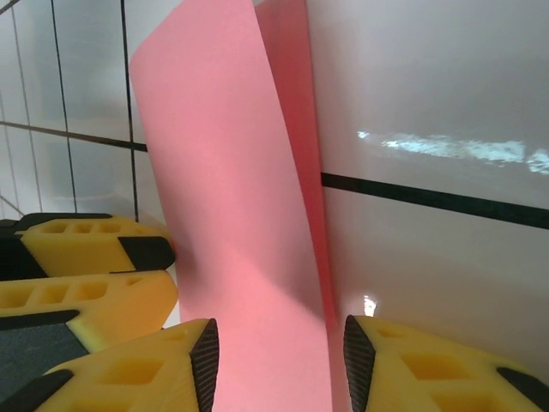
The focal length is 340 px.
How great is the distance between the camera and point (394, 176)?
8.6 centimetres

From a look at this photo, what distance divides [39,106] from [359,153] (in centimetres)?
29.2

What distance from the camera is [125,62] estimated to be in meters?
0.169

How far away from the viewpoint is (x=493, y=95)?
6.9 cm

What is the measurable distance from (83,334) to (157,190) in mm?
78

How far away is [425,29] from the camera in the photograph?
75mm

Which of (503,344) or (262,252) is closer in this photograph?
(503,344)

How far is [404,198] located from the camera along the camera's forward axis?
3.35 inches

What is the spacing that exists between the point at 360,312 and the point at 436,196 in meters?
0.041

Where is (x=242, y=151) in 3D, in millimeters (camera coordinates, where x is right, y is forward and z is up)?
(-11, 116, 20)

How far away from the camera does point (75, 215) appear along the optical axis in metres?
0.168

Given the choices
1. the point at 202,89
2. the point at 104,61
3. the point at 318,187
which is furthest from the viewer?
the point at 104,61

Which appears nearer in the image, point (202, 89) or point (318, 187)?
point (318, 187)

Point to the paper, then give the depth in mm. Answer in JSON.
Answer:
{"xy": [223, 172], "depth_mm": 125}

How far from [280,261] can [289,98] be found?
0.172ft

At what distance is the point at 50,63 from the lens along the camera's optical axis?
0.242 meters

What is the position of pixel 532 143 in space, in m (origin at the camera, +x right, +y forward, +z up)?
(0.051, 0.066, 0.013)

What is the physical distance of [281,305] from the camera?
4.67 inches
